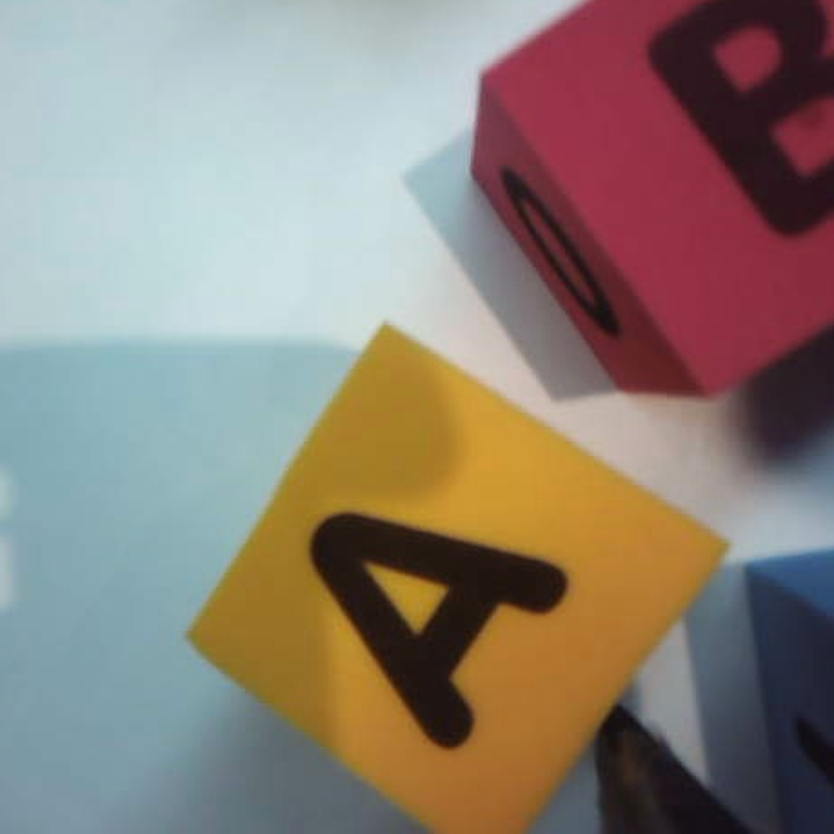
Query: If the red block located at x=693, y=157 were moved slightly rightward in the frame, would it get farther from the cube located at x=451, y=587 in the image? Format: JSON
Result: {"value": "yes"}
Query: If image x increased to the left instead, would the x of the red block located at x=693, y=157 minus the x of the cube located at x=451, y=587 be positive or negative? Format: JSON
Result: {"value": "negative"}
Query: In a NumPy image array indexed as img[row, col] with row 0 at the top, is the row index of the red block located at x=693, y=157 smaller than that of the cube located at x=451, y=587? Format: JSON
Result: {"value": "yes"}
